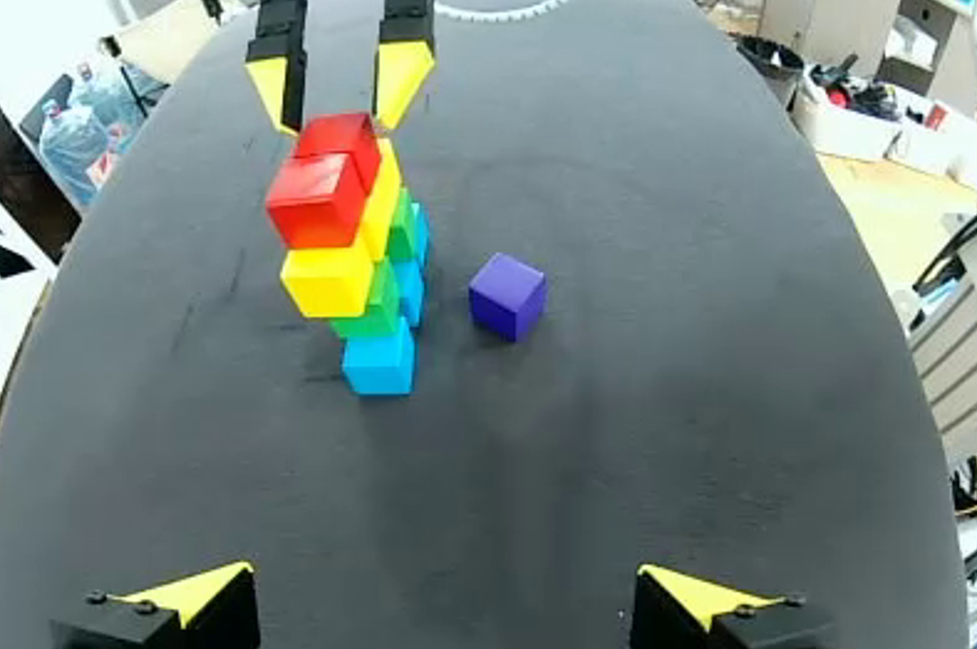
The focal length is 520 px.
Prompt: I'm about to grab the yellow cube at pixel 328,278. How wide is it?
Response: 1.4 inches.

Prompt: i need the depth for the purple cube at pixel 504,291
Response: 10.5 inches.

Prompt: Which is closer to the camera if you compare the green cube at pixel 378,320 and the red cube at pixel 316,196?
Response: The red cube.

